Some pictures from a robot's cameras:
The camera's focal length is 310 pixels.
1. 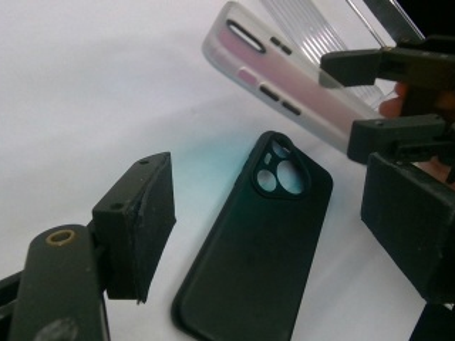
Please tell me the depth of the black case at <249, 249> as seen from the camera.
About 20 cm.

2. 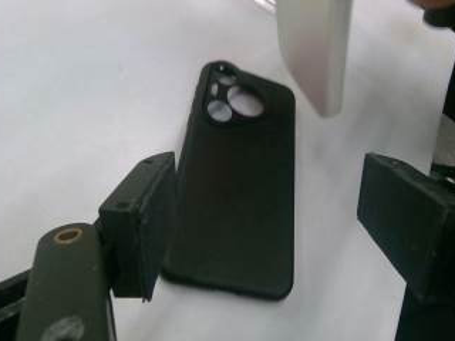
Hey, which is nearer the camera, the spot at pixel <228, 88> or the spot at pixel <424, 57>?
The spot at pixel <228, 88>, I think.

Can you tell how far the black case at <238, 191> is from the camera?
I'd say 19 cm.

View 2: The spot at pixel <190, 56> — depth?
Somewhere near 25 cm.

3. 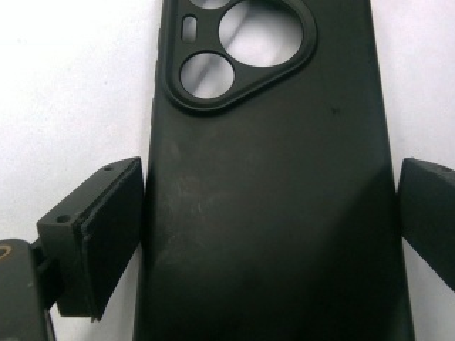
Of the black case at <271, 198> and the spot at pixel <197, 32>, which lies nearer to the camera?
The black case at <271, 198> is nearer.

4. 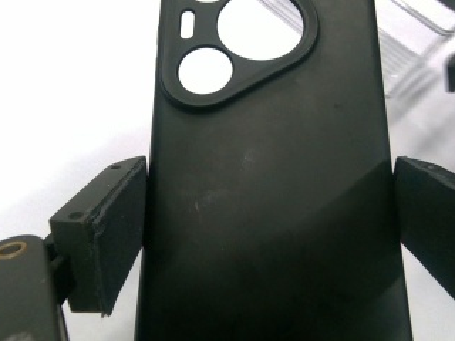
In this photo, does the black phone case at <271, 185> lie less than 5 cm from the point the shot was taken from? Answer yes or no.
No.

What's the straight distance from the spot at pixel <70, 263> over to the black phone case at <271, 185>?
Estimated: 5 cm.

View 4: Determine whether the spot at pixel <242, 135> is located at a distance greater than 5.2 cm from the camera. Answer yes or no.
Yes.

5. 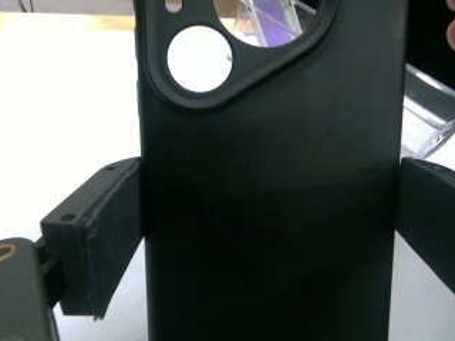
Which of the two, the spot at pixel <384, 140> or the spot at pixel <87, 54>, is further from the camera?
Farther: the spot at pixel <87, 54>

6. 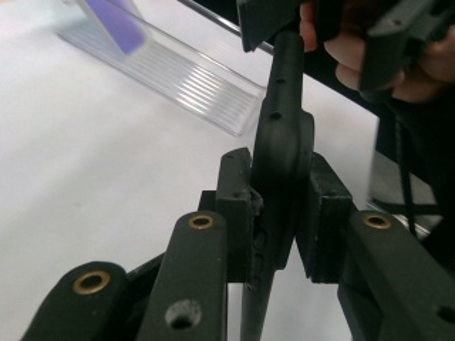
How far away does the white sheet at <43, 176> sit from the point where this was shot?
Approximately 25 cm.

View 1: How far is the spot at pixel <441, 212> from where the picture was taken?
I'd estimate 7 cm.

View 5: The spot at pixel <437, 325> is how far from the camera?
Maybe 19 cm.

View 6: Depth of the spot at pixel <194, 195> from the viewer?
29 cm or so.

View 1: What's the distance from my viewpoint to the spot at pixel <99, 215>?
It's roughly 7 cm from the lens.

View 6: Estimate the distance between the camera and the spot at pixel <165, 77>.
38 cm or so.

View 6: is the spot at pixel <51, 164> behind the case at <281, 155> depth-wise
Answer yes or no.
Yes.

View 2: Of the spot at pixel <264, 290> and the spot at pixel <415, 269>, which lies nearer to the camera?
The nearer one is the spot at pixel <415, 269>.

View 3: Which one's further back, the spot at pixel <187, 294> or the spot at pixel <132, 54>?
It would be the spot at pixel <132, 54>.

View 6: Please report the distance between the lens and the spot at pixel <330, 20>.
Looks like 19 cm.

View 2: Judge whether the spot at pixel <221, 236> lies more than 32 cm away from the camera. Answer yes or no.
No.

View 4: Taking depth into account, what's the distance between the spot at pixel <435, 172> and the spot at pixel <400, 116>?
Just about 23 cm.

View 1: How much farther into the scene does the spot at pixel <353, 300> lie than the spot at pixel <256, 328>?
Roughly 5 cm.

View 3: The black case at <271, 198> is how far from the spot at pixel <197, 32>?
Just about 6 cm.

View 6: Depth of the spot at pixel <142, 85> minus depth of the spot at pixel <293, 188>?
Depth difference is 28 cm.

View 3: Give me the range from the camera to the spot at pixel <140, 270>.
That's 8 cm.

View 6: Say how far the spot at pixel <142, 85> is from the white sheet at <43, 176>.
16 cm or so.

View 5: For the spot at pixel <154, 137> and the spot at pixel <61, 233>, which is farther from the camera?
The spot at pixel <154, 137> lies farther out.

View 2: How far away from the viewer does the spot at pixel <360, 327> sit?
Maybe 18 cm.

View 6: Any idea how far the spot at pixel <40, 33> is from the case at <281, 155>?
Around 39 cm, point to point.

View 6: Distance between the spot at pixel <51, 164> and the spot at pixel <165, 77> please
Straight line: 18 cm.

